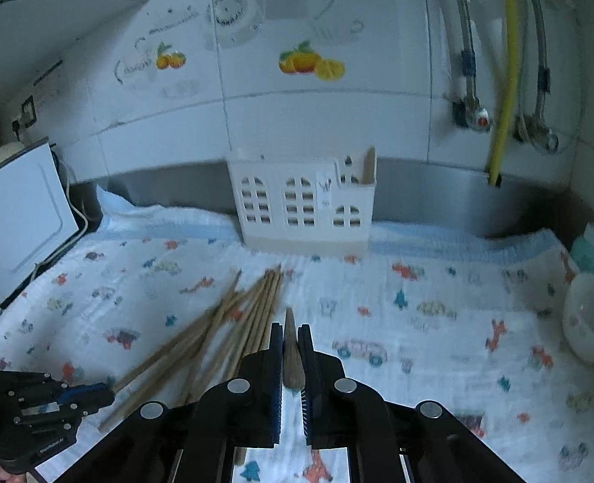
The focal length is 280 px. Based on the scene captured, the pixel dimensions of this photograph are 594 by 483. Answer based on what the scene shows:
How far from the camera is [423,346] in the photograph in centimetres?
25.1

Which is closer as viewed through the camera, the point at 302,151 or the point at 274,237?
the point at 274,237

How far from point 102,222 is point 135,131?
240mm

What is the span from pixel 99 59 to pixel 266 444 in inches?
26.36

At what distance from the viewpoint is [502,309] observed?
0.273 meters

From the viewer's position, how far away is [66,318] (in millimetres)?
299

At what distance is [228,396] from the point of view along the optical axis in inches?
2.74

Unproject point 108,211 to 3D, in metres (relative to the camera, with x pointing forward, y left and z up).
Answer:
(0.516, 0.416, 0.075)

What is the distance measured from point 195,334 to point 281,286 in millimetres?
120

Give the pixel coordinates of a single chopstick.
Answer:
[293,357]

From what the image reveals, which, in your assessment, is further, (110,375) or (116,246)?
(116,246)

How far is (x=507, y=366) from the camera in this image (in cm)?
20.9

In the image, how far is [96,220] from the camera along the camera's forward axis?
58.6cm

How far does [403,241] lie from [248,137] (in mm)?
302

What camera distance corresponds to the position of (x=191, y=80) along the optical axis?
0.396 m

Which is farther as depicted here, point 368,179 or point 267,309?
point 368,179

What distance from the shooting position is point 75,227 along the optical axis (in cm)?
52.7

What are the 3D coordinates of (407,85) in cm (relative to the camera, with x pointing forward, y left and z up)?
(34.9, -16.6, 23.6)
